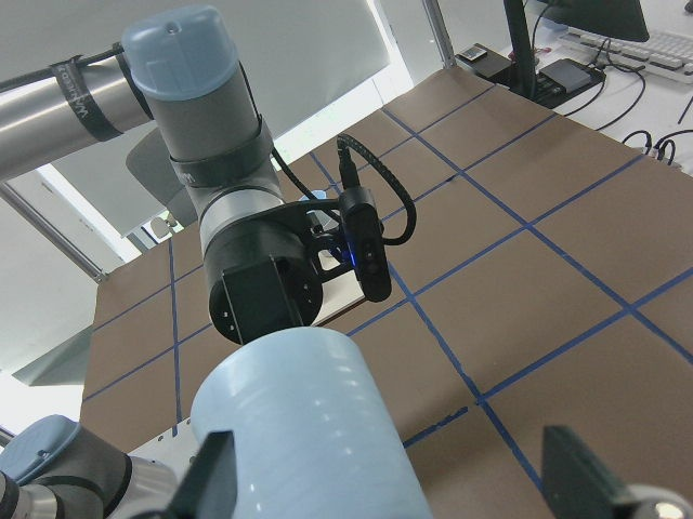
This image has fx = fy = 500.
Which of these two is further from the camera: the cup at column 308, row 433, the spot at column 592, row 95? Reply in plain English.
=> The spot at column 592, row 95 lies farther out.
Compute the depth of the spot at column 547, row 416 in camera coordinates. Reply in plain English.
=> Looks like 0.637 m.
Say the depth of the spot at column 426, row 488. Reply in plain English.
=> Around 0.644 m.
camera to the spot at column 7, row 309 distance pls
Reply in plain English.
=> The depth is 2.659 m.
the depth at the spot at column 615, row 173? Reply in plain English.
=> Maybe 0.875 m.
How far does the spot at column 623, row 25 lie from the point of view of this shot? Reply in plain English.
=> About 0.986 m from the camera.
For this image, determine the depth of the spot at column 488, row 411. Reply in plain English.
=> 0.677 m, roughly.
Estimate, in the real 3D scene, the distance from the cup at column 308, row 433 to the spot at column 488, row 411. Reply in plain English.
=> ~0.544 m
